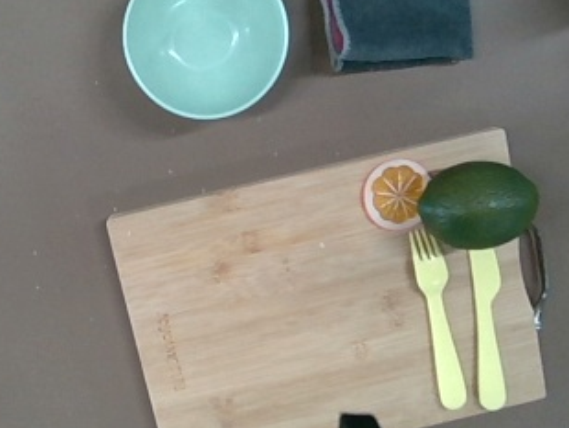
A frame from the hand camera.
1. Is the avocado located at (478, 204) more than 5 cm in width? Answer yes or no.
Yes.
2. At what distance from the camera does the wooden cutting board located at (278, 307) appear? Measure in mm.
In camera coordinates, the wooden cutting board located at (278, 307) has a depth of 583 mm.
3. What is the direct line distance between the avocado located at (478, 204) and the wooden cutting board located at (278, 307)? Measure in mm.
Straight-line distance, the avocado located at (478, 204) to the wooden cutting board located at (278, 307): 176 mm.
